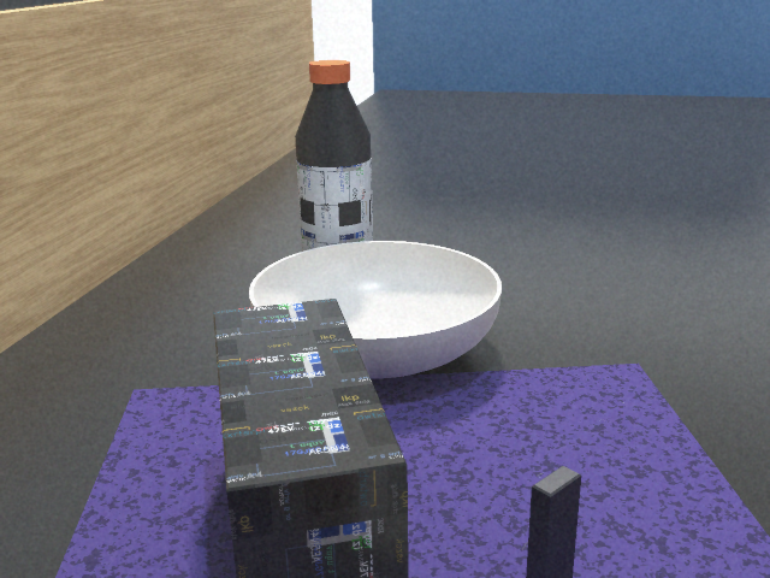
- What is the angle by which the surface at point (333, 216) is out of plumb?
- around 0°
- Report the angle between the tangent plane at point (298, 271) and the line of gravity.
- around 12°
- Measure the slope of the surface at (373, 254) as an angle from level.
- around 82°
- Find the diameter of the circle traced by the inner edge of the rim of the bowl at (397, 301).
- around 6.3 in
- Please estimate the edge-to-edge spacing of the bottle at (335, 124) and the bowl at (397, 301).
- around 0.3 in
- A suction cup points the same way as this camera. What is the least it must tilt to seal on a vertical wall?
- around 23°
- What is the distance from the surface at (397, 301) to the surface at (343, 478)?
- around 13.2 in
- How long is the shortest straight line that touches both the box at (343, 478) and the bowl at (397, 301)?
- around 1.6 in
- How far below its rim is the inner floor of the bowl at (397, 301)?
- around 1.8 in
